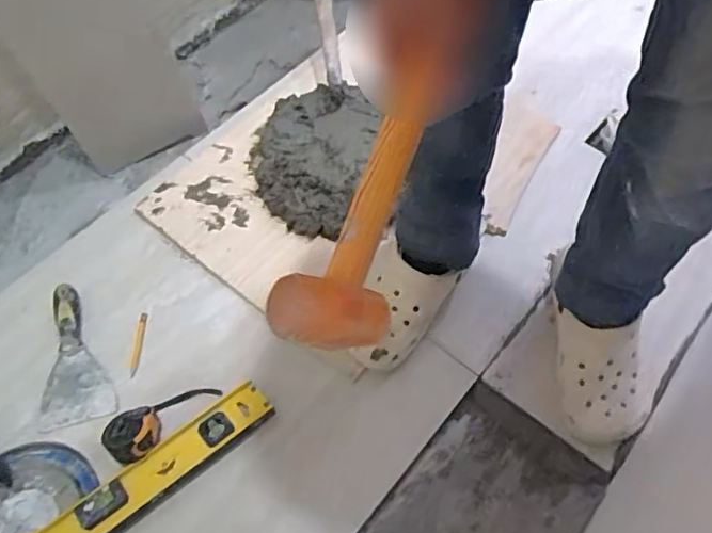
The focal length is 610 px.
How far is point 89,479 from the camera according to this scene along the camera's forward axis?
0.760 meters

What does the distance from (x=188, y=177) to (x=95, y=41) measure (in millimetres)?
235

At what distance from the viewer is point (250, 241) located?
91.9cm

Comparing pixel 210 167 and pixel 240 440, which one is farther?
pixel 210 167

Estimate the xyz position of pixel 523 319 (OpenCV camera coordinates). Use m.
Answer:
(0.240, 0.076, 0.874)

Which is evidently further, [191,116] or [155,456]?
[191,116]

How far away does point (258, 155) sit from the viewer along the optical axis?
999mm

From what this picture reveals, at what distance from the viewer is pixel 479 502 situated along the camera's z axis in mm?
752

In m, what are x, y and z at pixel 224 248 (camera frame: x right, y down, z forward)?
(-0.195, -0.026, 0.909)

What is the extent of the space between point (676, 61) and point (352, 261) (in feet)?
0.853

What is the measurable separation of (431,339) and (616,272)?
0.293 meters

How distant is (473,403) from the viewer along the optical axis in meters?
0.810

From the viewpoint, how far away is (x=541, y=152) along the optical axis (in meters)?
1.020

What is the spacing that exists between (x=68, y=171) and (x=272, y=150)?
0.350 meters

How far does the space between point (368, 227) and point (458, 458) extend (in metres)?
0.449

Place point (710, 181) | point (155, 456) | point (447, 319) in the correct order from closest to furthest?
1. point (710, 181)
2. point (155, 456)
3. point (447, 319)

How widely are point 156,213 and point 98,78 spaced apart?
21.2 cm

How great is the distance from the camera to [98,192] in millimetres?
1010

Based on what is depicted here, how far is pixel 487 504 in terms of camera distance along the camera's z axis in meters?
0.750

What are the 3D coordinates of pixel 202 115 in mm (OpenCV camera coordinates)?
(-276, -271, 1100)

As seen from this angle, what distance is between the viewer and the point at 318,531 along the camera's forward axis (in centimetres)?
72.0

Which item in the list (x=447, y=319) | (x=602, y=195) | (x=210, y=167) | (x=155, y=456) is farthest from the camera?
(x=210, y=167)

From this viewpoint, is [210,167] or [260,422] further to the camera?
[210,167]
